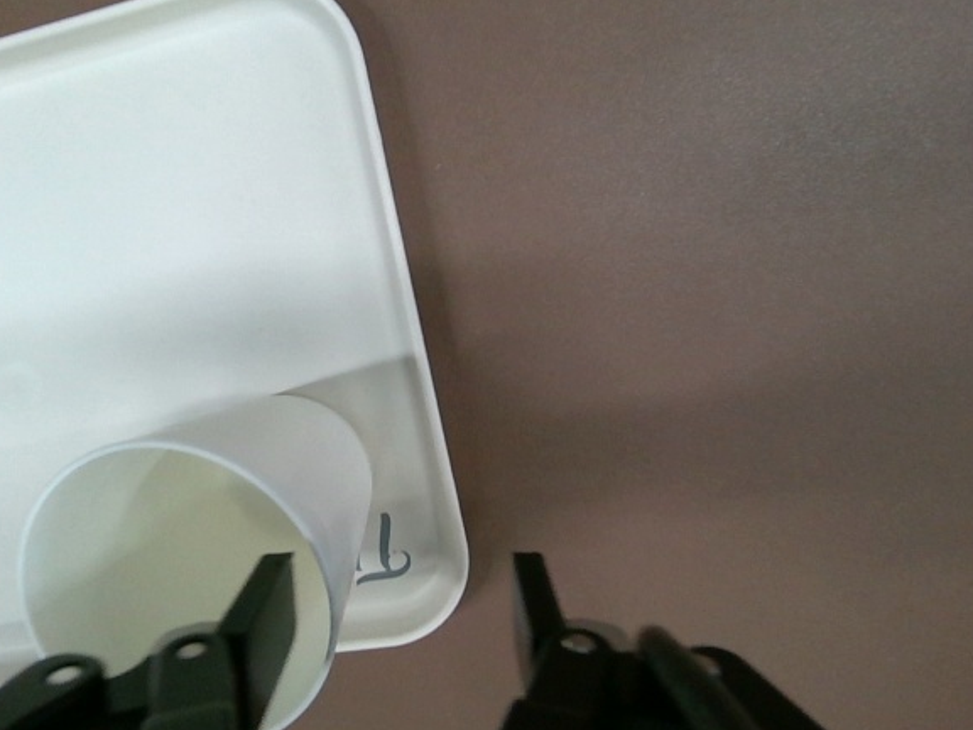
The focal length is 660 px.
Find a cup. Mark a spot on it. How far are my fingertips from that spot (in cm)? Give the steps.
Where the fingertips would meet: pixel (398, 582), depth: about 16.4 cm
Cup: pixel (142, 543), depth: about 18.5 cm
Ahead = object depth - fingertip depth = 18.5 - 16.4 = 2.1 cm
Right of the fingertips: about -7.4 cm
Down from the fingertips: about -0.3 cm
Total distance = sqrt(ahead^2 + right^2 + down^2) = sqrt(2.1^2 + (-7.4)^2 + (-0.3)^2) = 7.7 cm
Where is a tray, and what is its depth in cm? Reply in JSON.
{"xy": [151, 235], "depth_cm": 21.7}
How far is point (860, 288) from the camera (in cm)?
19.8
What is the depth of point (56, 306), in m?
0.226
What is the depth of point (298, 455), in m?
0.167
